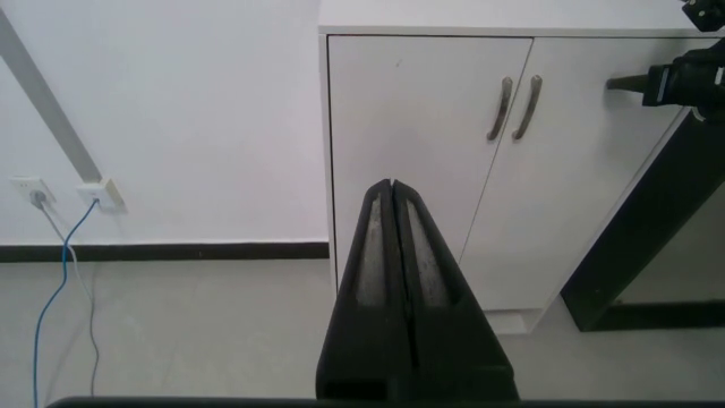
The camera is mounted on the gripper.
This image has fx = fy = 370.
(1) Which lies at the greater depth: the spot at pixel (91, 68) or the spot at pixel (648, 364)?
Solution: The spot at pixel (648, 364)
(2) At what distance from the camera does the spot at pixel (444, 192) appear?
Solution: 26.6in
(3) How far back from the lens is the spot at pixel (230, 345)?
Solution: 41.8in
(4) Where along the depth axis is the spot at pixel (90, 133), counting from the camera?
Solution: 35.6in
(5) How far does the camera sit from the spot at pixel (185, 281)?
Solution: 46.7in
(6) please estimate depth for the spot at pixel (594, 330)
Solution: 44.8in
